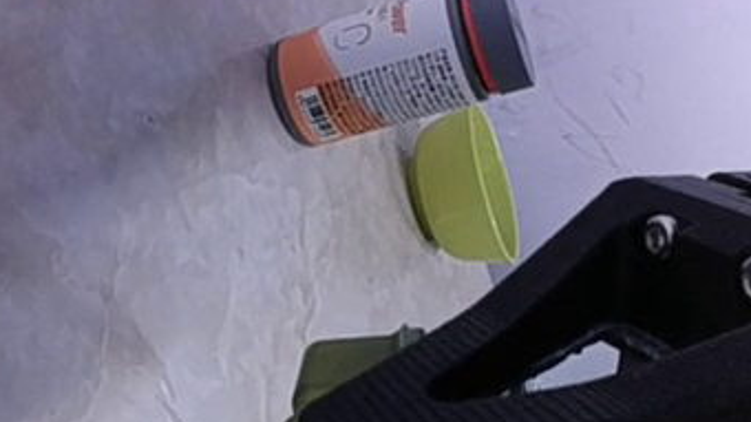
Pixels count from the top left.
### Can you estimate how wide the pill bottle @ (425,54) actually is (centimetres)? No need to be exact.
around 5 cm

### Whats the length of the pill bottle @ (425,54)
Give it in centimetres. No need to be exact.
around 11 cm

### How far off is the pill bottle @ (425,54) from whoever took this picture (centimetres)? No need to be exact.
around 31 cm

